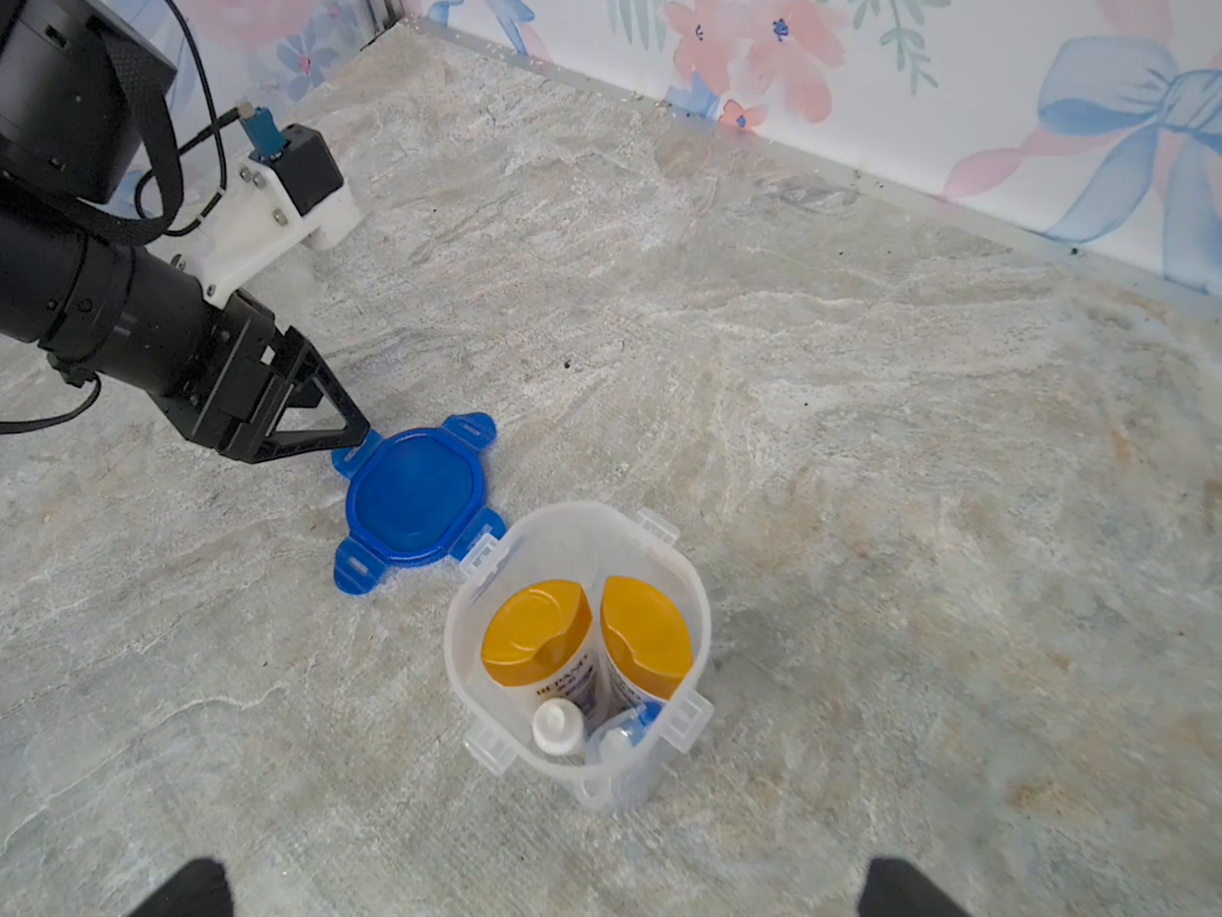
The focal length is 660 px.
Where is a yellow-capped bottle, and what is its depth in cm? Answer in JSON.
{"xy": [543, 650], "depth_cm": 22.6}
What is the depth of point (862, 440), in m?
0.380
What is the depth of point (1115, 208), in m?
0.402
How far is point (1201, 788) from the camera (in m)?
0.282
